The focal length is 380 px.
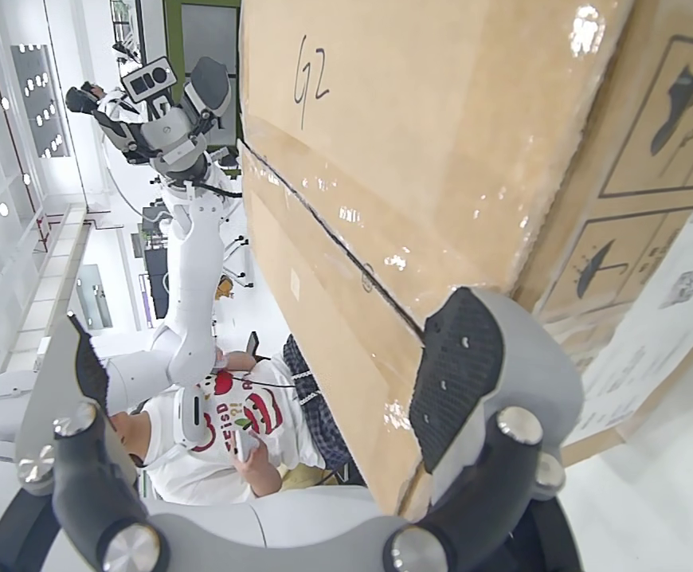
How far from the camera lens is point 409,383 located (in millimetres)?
152

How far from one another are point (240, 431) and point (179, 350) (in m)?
0.387

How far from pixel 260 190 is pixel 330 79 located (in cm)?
16.0

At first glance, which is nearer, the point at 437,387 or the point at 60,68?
the point at 437,387

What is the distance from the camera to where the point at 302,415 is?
0.985m

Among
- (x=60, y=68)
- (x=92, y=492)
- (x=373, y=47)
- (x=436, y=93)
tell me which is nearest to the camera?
(x=92, y=492)

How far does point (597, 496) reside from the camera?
267 millimetres

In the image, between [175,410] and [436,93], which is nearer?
[436,93]

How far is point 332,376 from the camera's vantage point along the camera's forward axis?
22.5 cm

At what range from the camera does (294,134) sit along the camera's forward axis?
0.217 m

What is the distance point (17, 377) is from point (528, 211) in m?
0.642

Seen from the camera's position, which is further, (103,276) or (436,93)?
(103,276)

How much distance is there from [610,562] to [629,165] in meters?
0.301

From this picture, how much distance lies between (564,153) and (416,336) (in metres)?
0.078

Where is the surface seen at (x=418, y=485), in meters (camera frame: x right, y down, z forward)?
(0.029, 0.082, 0.158)

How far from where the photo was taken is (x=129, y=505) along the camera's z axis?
60 mm

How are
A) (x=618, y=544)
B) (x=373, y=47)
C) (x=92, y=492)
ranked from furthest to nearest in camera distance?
1. (x=618, y=544)
2. (x=373, y=47)
3. (x=92, y=492)

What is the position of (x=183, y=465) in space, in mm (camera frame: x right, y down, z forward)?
(-424, 468, 918)

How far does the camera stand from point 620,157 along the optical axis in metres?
0.082

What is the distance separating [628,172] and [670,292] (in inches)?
3.02

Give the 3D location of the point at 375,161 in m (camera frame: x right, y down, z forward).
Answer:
(0.009, -0.046, 0.145)

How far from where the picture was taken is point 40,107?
5.118 metres

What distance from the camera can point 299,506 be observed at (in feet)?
1.558
